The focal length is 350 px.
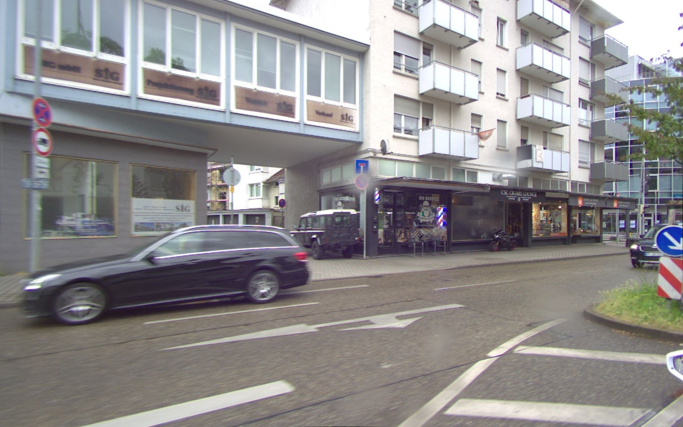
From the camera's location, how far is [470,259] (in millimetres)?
13870

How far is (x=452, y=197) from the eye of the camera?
59.5 feet

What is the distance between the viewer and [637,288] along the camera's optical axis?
572 cm

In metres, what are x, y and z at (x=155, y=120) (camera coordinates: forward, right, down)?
(12.51, -6.75, -3.27)

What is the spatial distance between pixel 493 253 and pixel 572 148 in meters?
13.2

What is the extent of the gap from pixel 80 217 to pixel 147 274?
22.9 ft

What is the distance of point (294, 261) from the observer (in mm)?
7463

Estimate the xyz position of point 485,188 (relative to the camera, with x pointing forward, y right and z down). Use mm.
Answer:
(19254, 7745, -1440)

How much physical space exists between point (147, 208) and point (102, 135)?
8.49 feet

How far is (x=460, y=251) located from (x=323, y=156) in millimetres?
8429

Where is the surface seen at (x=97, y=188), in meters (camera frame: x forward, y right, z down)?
(13.26, -9.35, -0.99)

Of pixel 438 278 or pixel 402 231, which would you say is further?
pixel 402 231

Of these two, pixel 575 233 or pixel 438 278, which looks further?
pixel 575 233

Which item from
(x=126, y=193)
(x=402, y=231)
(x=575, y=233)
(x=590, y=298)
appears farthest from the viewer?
(x=575, y=233)

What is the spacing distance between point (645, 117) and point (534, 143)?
48.6 ft

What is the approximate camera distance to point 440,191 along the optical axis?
58.0 ft

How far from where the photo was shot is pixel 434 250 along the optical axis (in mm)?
17125

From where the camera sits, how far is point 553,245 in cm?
2093

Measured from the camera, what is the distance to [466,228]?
60.7 ft

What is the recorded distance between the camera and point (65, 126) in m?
10.4

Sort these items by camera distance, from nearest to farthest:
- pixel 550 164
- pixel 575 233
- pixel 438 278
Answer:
pixel 438 278 → pixel 550 164 → pixel 575 233

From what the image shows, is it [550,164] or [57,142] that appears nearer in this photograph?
[57,142]

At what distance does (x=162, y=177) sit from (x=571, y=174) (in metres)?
26.2
